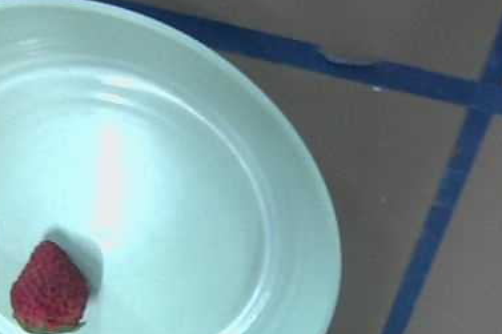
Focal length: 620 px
the berry near x=48, y=294 width estimate: 1.1 in
the berry near x=48, y=294 distance to camera: 9.8 in
